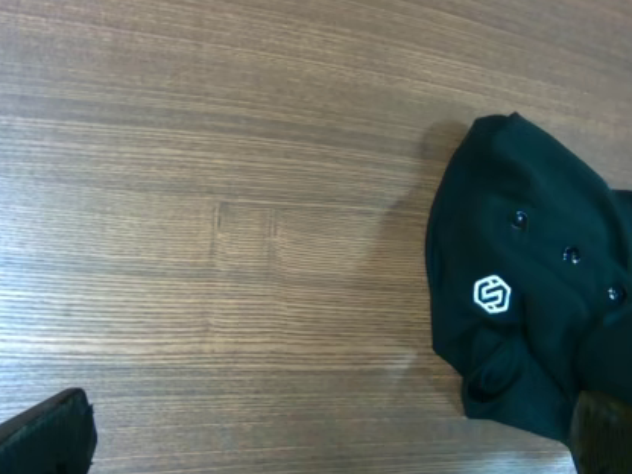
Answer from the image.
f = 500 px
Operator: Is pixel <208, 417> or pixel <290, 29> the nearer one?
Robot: Pixel <208, 417>.
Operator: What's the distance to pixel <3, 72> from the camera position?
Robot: 29.6 cm.
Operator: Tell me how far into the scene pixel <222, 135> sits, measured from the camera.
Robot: 32.6 cm.
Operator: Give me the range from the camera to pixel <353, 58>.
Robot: 36.8 cm.
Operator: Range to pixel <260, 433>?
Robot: 29.1 cm.
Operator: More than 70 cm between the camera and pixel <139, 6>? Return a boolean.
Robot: False
